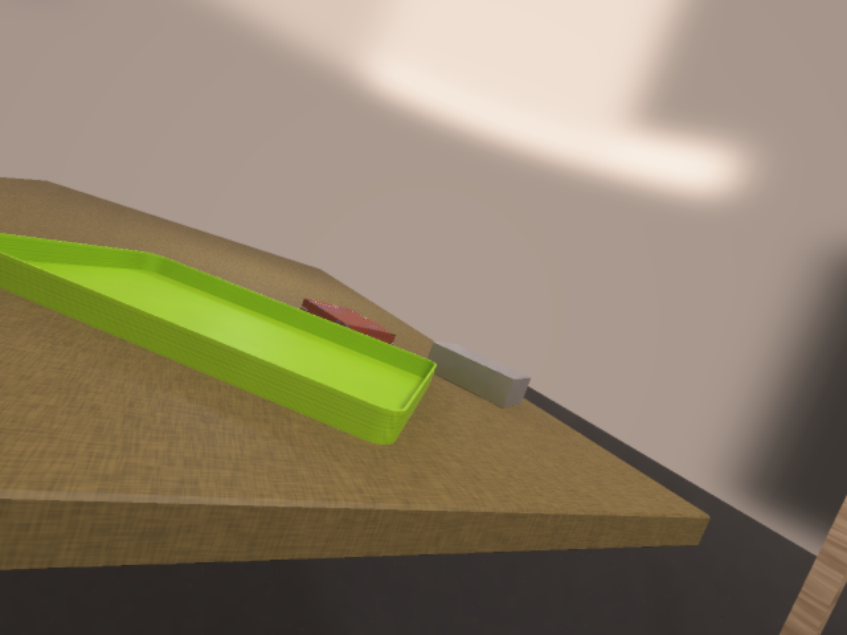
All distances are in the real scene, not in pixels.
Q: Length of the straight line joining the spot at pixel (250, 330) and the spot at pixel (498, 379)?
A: 270 mm
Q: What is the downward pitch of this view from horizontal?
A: 5 degrees
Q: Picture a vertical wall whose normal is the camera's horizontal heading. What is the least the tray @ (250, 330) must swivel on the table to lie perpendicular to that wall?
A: 84 degrees
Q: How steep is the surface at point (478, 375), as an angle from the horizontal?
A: 90 degrees
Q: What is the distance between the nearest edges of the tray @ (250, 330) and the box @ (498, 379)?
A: 50 mm
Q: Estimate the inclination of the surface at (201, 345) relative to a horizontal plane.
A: 90 degrees
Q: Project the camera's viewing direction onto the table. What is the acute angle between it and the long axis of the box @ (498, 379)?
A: 59 degrees
